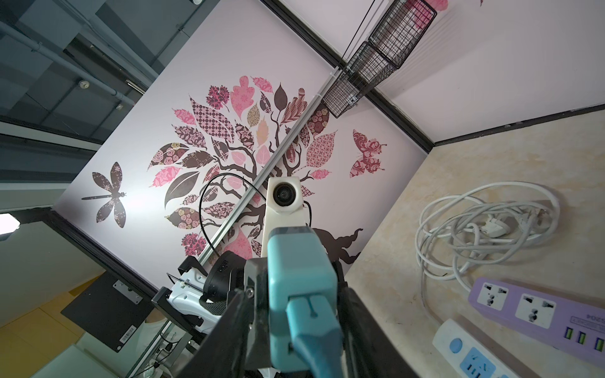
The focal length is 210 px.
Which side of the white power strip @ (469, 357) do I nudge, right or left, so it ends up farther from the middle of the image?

Left

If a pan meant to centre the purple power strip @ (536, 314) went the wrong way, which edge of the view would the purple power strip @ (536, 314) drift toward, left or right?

Right

